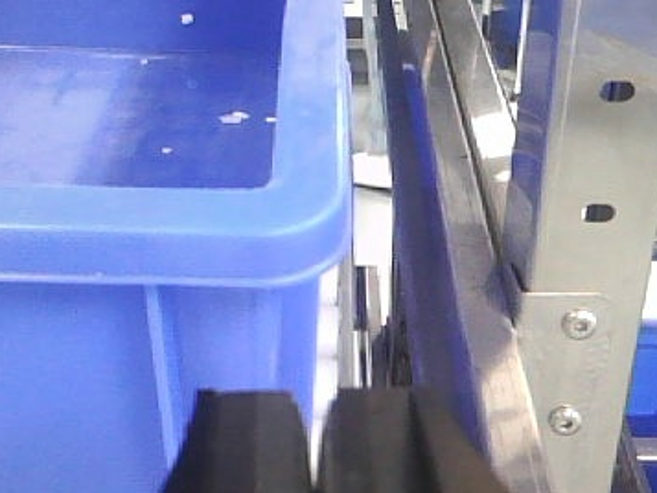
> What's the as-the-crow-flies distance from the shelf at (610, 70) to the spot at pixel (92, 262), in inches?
8.6 in
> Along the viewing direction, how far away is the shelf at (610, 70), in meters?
0.331 m
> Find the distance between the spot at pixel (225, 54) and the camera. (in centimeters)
64.2 cm
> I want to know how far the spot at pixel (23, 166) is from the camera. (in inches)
20.6 in
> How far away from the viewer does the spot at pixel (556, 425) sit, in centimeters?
40.7 cm
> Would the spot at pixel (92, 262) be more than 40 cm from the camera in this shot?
no
